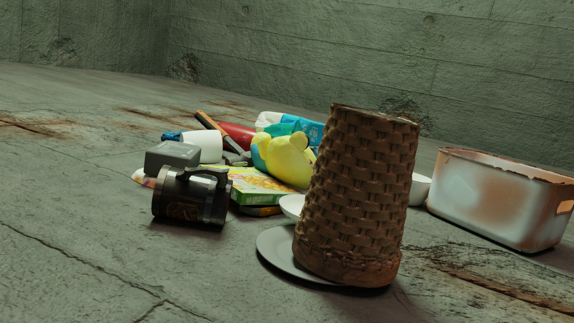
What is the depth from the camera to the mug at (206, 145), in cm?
99.1
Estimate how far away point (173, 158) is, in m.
0.82
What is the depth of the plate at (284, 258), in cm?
59.5
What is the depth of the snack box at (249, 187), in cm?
78.6
